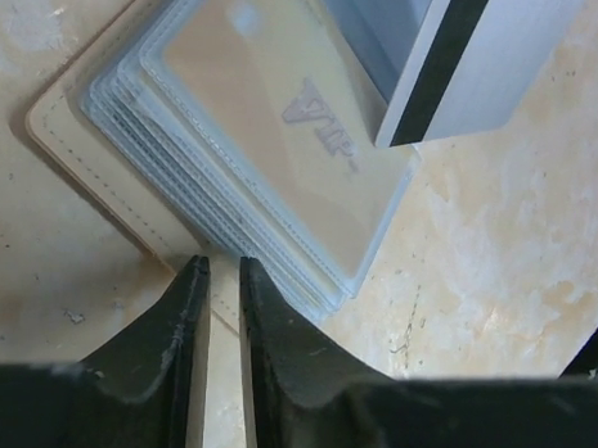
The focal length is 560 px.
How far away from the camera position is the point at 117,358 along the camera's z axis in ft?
0.261

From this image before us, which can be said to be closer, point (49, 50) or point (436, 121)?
point (49, 50)

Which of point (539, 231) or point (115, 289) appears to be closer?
point (115, 289)

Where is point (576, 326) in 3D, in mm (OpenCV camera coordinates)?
(141, 53, 309)

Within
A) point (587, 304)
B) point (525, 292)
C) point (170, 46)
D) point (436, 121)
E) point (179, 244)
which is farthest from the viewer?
point (587, 304)

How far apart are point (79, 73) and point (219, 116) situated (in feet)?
0.113

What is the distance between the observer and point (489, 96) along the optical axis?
0.588 feet

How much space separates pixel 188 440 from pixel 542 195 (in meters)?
0.226

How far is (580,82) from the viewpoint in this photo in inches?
11.00

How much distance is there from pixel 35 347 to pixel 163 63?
0.244 ft

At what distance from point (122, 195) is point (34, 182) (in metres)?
0.022

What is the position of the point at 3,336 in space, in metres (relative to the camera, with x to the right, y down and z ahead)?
(-0.069, 0.027, 0.123)

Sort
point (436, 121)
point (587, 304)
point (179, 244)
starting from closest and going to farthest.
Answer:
1. point (179, 244)
2. point (436, 121)
3. point (587, 304)

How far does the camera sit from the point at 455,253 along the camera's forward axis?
0.233 meters

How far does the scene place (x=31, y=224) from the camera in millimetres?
123

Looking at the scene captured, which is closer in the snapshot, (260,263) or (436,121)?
(260,263)

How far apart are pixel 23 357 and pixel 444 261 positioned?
0.160 m

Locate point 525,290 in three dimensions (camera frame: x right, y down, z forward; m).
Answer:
(0.102, 0.030, 0.272)

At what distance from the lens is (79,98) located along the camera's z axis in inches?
4.79

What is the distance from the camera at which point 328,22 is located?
0.518ft

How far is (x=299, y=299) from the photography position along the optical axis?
0.521 ft

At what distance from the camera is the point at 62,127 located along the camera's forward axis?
0.121 m
